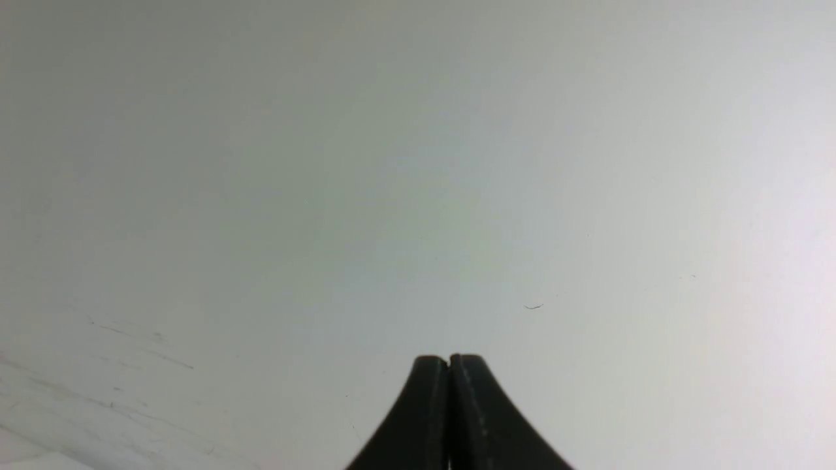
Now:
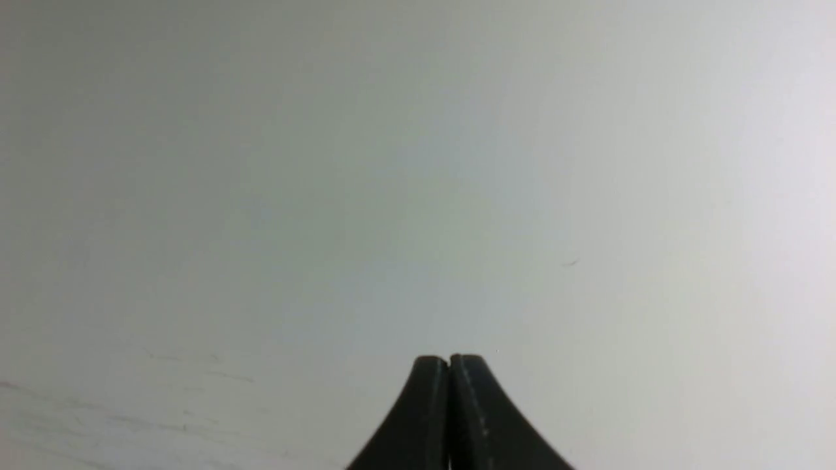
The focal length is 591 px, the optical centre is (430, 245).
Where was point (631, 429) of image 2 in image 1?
out of view
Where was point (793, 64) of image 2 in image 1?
[774, 196]
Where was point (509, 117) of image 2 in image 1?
[508, 192]
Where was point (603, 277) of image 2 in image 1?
[569, 360]
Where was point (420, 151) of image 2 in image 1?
[417, 207]
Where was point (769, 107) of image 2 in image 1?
[746, 231]
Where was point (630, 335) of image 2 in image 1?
[585, 421]
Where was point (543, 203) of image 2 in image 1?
[525, 279]
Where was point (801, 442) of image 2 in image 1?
out of view
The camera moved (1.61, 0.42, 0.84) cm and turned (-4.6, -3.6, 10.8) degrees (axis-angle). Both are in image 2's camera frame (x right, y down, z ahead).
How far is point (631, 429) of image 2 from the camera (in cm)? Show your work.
In image 1: out of view, so can't triangulate
Depth ≈ 42.0 cm
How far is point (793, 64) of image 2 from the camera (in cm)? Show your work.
In image 1: (774, 196)
Lens distortion: small
With the camera's turn undone = (774, 196) rotated by (4.6, 3.6, -10.8) degrees = (810, 74)
Disparity in x = 810 − 793 = 17 px
Pixels from centre = 810 − 430 = 380 px
Depth = (focal length × move right − pixels from centre × move ahead) / disparity = (591 × 1.61 − 380 × 0.84) / 17 = (951.51 − 319.2) / 17 = 632.31 / 17 = 37.2 cm
